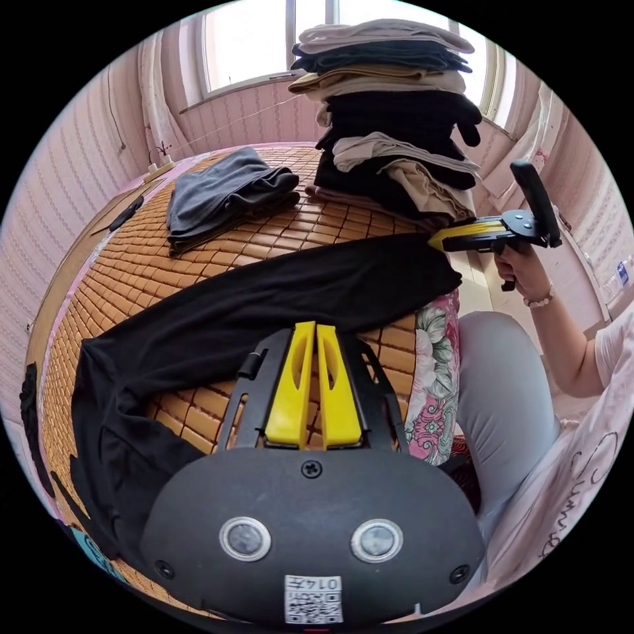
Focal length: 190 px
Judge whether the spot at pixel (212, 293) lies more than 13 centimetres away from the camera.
yes
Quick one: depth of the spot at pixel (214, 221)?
about 26.2 centimetres
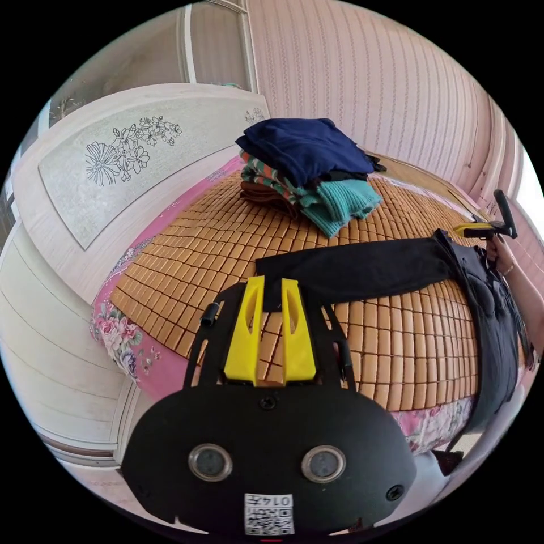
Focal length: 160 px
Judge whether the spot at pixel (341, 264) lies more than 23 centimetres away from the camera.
yes
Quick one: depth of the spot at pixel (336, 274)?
about 29.2 centimetres
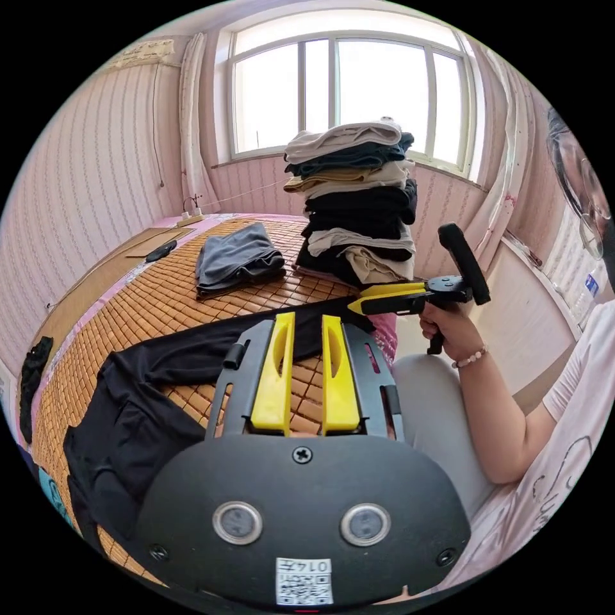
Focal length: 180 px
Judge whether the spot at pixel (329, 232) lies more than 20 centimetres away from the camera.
yes
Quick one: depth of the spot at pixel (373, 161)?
about 26.3 centimetres
